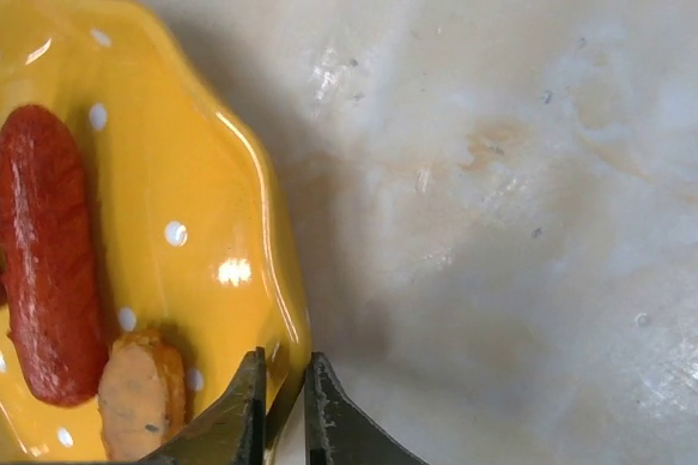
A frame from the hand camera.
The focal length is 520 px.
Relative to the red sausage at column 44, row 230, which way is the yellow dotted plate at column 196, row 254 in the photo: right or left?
Right
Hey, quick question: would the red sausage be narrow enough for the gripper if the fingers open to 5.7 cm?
Yes
